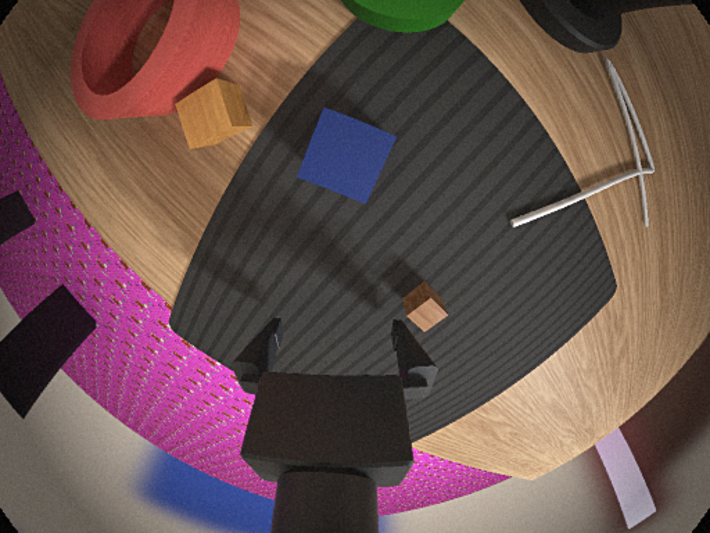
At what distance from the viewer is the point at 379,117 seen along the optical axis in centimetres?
12.7

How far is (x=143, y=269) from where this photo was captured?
17.7 cm

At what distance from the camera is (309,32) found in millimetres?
104

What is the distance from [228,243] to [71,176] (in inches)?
7.50

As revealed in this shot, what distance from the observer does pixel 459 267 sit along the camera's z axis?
0.167m

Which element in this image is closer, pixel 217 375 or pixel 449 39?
pixel 449 39

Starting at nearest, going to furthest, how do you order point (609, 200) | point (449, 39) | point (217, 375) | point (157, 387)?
1. point (449, 39)
2. point (609, 200)
3. point (217, 375)
4. point (157, 387)

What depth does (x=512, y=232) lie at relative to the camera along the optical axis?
0.154 meters

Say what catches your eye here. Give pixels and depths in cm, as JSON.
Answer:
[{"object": "cube", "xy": [425, 307], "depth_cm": 15.9}, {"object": "block", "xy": [345, 156], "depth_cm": 10.7}]

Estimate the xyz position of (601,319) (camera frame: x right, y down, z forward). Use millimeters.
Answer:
(262, 57, 194)

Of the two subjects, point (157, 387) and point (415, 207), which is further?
point (157, 387)

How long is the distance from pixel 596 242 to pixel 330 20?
245mm

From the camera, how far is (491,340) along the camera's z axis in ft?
0.653

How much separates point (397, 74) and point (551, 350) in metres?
0.272

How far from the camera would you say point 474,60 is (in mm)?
107

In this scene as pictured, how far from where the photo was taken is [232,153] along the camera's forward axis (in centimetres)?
13.7

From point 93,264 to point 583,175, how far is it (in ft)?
6.530

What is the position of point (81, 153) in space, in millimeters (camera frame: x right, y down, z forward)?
(-234, -97, 126)
